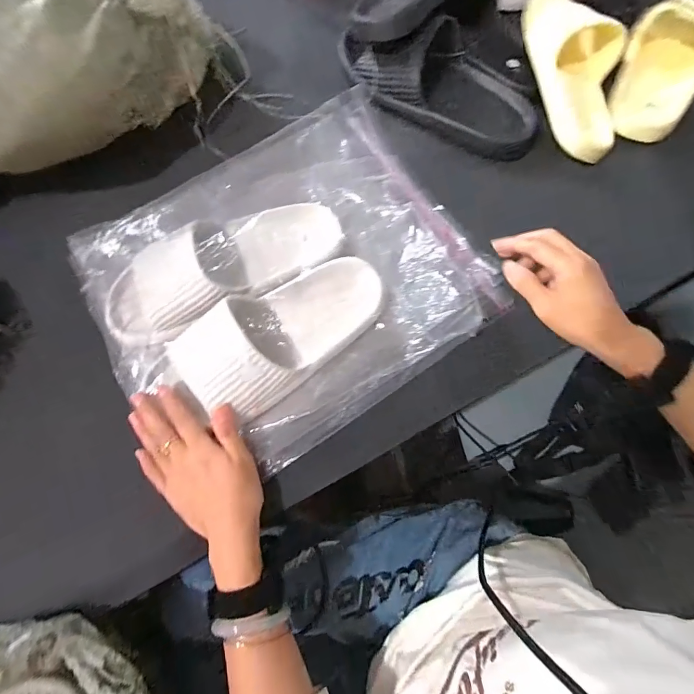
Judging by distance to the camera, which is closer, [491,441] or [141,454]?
[141,454]

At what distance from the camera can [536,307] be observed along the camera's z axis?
1.189 feet

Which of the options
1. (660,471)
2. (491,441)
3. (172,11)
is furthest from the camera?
(491,441)

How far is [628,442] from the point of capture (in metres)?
0.613

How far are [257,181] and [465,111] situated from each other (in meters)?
0.275

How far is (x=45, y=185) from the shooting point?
1.683 feet

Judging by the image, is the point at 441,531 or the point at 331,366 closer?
the point at 331,366

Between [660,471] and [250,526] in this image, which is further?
[660,471]

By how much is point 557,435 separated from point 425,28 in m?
0.620

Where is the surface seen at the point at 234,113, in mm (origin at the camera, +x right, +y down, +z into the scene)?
(-145, -302, 512)

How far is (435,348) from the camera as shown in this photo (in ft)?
1.306

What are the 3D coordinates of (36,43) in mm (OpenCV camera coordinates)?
(-268, -262, 343)

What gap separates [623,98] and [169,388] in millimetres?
665

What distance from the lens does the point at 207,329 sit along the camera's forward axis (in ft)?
1.201

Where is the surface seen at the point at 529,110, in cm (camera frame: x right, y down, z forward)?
(22.9, -29.8, 49.9)

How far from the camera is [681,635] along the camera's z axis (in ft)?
0.699

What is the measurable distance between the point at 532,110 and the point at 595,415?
1.527ft

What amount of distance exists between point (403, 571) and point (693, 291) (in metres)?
0.627

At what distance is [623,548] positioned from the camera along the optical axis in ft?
1.924

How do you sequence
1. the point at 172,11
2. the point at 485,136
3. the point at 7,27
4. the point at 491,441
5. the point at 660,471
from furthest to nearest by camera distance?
the point at 491,441
the point at 660,471
the point at 485,136
the point at 172,11
the point at 7,27

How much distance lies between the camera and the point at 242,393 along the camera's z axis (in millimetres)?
369

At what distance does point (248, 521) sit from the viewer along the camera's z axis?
344 millimetres

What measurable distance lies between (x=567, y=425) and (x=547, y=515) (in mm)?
150
